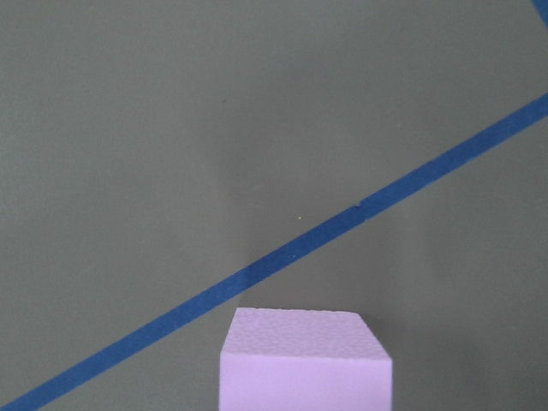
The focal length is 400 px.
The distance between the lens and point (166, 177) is 0.198 metres.
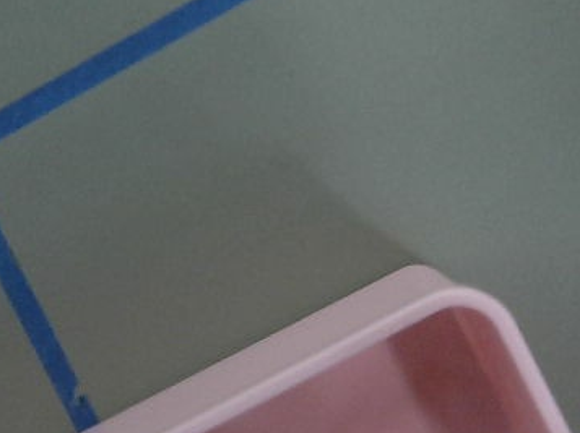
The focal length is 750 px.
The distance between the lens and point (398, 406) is 0.286 metres.
